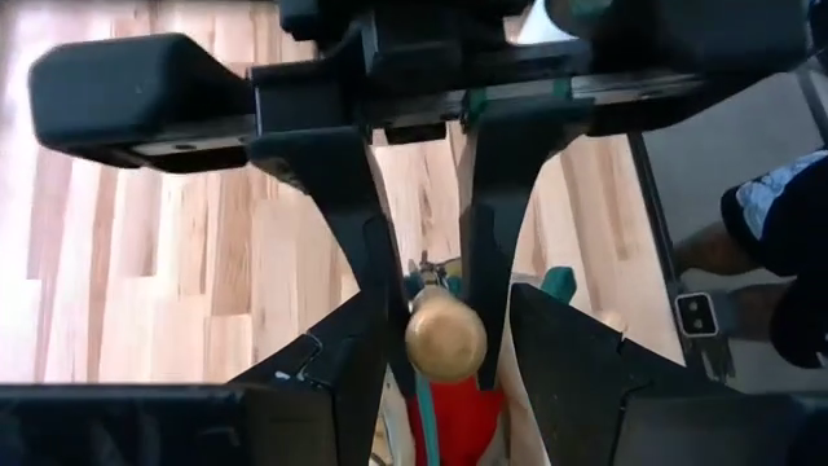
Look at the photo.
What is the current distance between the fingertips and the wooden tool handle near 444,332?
0.023 meters
